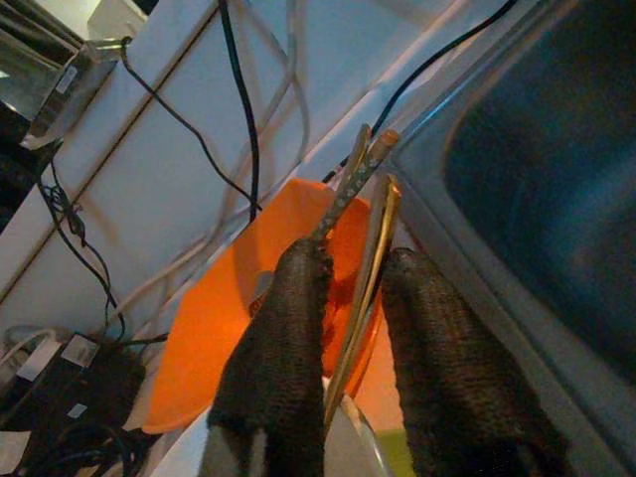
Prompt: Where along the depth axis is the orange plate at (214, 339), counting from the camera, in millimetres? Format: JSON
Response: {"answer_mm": 337}

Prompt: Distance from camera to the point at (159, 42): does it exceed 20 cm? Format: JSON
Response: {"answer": true}

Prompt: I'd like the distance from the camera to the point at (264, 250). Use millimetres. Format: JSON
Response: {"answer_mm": 355}

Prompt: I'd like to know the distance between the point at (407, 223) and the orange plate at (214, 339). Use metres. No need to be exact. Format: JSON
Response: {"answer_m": 0.19}

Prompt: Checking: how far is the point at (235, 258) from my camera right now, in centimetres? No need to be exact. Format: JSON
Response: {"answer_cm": 37}

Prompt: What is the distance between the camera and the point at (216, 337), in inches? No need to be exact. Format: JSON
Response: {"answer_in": 13}

